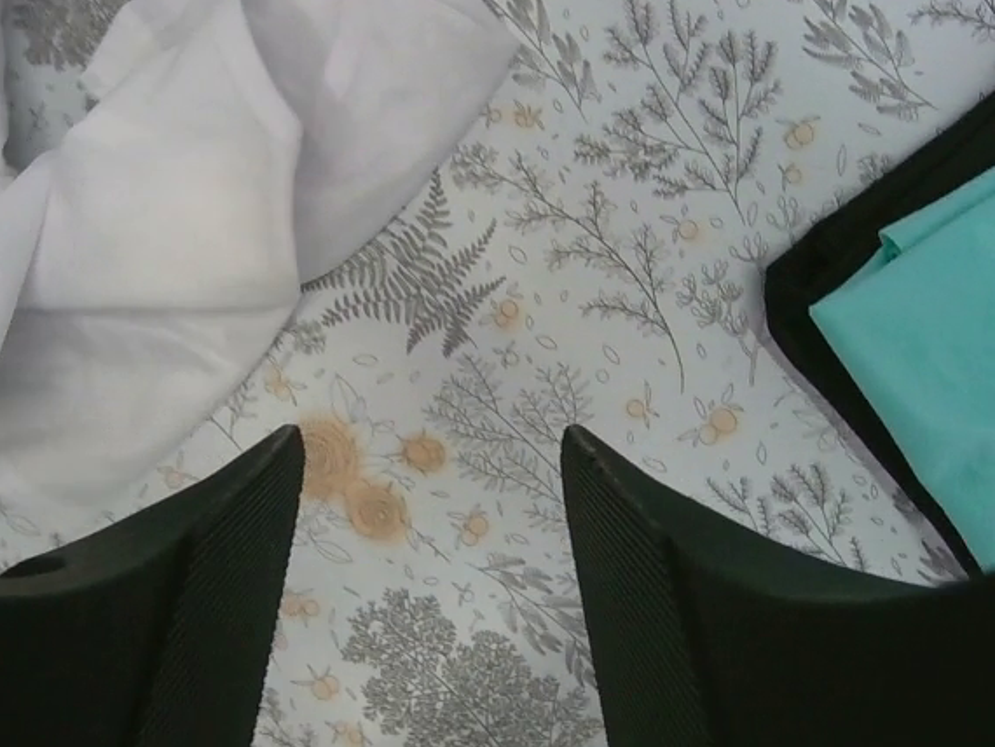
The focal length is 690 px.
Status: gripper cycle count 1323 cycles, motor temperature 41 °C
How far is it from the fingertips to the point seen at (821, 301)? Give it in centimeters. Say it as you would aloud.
Twenty centimetres.
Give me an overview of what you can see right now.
I'm looking down at a pale surface printed with plants, with my two dark gripper fingers reaching in from the bottom. White fabric lies loosely on the left, and a teal cloth sits on top of something black on the right.
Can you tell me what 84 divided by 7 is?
It's 12.
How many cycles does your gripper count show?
My gripper count shows 1323 cycles.
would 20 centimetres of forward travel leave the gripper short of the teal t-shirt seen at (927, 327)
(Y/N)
N.
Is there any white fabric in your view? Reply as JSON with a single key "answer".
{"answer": "yes"}
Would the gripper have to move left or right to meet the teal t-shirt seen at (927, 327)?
Right.
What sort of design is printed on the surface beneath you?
It has grey line drawings of ferns, sprigs and leaves, dotted with small orange round shapes.
